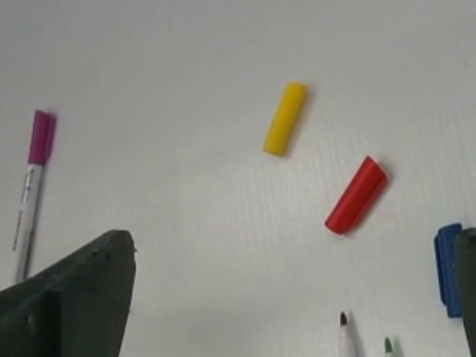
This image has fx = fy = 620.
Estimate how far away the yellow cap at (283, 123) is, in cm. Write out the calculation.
Physical size ~ 4.1 cm
Edge pixels: (272, 154), (298, 84)
Apparent size = sqrt((298 - 272)**2 + (154 - 84)**2) = 75 px
Distance from the camera = focal length * physical size / apparent size = 620 * 4.1 / 75 = 33.9 cm
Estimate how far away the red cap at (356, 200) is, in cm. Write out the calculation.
Physical size ~ 4.1 cm
Edge pixels: (335, 233), (379, 165)
Apparent size = sqrt((379 - 335)**2 + (233 - 165)**2) = 81 px
Distance from the camera = focal length * physical size / apparent size = 620 * 4.1 / 81 = 31.4 cm
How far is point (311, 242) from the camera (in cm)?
32.3
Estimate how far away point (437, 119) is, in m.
0.304
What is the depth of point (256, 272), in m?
0.335
